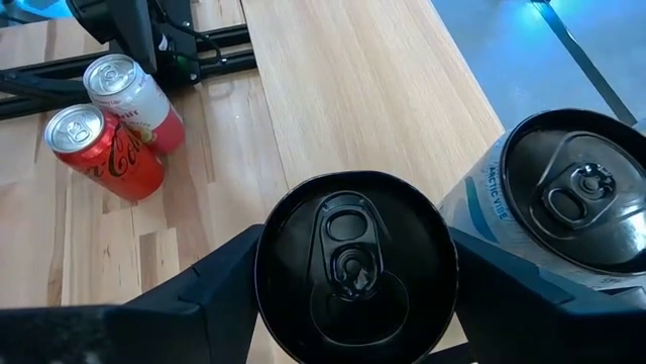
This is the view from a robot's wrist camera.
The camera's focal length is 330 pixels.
the black-topped can near (352, 293) camera depth:
86 mm
the surface at (529, 77) z-depth:
1578 mm
camera-nearest of the surface at (176, 76) and the blue-label can near (570, 197):
the blue-label can near (570, 197)
farther from lens, the surface at (449, 232) or the surface at (413, 146):
the surface at (413, 146)
depth of the surface at (299, 74):
310 mm
